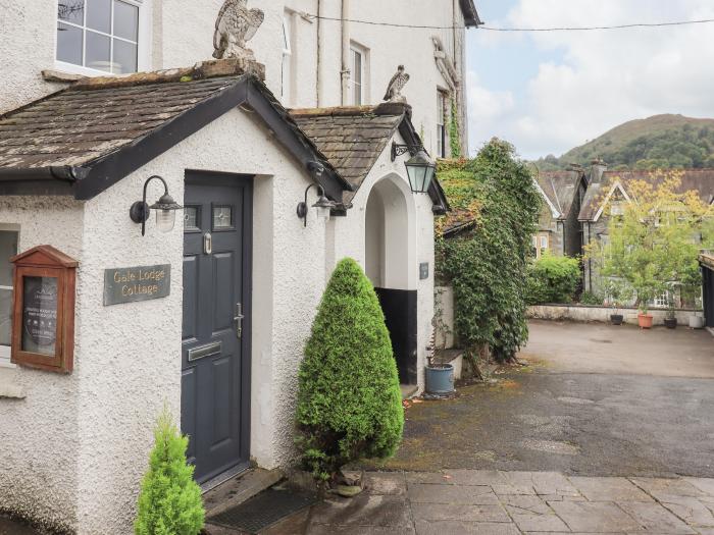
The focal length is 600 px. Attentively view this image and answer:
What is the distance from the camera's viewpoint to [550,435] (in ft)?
26.3

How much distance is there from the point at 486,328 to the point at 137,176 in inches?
357

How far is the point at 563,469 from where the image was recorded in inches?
261

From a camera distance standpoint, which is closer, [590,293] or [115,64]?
[115,64]

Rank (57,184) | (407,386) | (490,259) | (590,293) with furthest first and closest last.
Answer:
1. (590,293)
2. (490,259)
3. (407,386)
4. (57,184)

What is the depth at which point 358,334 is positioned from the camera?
17.8 ft

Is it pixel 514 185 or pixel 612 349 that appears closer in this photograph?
pixel 514 185

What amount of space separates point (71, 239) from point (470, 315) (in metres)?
9.06

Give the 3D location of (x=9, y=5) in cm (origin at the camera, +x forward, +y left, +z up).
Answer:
(518, 301, 227)

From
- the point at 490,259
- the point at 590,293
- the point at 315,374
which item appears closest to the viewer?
the point at 315,374

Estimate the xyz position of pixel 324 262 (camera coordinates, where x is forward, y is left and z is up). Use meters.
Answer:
(6.88, 0.37, 0.06)

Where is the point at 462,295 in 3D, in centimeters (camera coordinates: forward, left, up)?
(1193, -211, -55)

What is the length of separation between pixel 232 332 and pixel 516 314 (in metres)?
8.93

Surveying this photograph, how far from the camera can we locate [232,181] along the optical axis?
5.57 meters

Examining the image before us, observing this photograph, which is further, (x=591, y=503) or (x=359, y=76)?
(x=359, y=76)

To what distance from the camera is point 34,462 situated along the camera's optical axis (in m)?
3.99

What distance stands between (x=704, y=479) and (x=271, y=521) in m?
4.71

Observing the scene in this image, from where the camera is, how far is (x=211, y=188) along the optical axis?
17.5ft

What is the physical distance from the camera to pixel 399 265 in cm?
968

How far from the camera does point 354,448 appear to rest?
5414 millimetres

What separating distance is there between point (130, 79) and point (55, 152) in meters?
1.66

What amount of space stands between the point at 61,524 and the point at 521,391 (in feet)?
28.0

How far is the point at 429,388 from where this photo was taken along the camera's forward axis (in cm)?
1008
